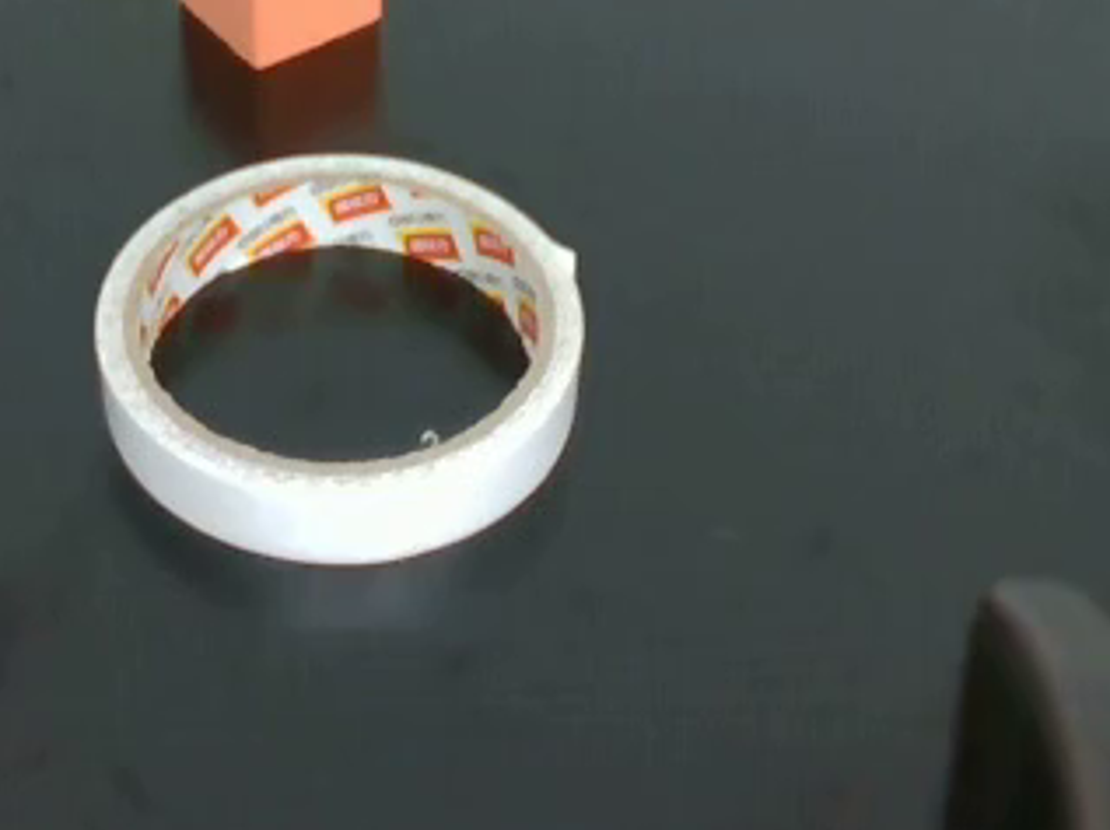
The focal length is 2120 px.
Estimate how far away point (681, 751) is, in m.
0.348
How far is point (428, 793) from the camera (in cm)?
34.4
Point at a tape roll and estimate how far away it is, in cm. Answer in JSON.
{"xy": [271, 506], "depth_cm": 37.2}
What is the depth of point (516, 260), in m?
0.419
